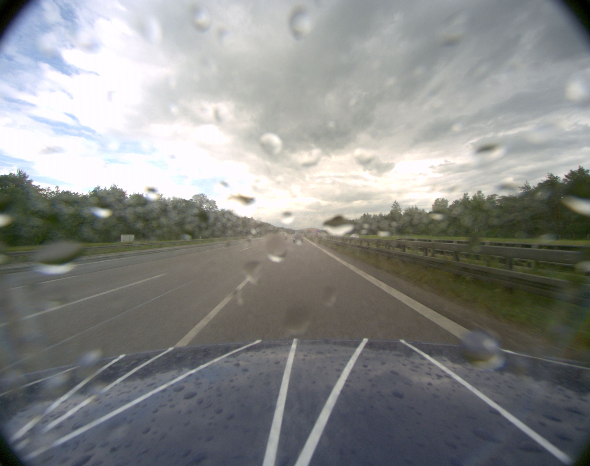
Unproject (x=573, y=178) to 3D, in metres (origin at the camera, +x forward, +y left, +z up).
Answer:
(36.67, -49.07, 10.09)

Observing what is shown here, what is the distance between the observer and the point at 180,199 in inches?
3052

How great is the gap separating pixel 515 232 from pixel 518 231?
798mm

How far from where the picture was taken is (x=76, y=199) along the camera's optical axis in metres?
33.8

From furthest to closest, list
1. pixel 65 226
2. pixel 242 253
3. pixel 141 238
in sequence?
pixel 141 238
pixel 65 226
pixel 242 253

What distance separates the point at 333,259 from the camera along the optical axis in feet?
41.6

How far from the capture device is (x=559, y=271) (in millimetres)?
3115

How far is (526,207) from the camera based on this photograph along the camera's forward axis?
44.5m

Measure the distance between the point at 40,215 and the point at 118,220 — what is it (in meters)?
16.7

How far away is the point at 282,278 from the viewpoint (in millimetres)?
7614

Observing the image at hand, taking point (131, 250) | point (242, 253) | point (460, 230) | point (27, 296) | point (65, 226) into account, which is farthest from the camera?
point (460, 230)

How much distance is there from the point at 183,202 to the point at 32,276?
209ft

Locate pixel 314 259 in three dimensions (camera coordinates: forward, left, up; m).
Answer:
(12.57, -1.12, -1.47)

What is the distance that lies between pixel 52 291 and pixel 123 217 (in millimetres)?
48346

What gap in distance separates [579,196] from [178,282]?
60029 mm

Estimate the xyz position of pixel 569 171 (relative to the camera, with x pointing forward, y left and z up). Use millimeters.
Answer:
(38627, -50977, 11910)

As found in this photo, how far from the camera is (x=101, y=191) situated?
139ft

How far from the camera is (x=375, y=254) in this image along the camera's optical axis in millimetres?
9845

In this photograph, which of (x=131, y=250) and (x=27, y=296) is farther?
(x=131, y=250)

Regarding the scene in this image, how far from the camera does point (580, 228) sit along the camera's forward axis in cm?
3687

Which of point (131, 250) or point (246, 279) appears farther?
point (131, 250)

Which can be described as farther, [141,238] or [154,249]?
[141,238]

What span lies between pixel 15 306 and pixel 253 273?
21.1ft
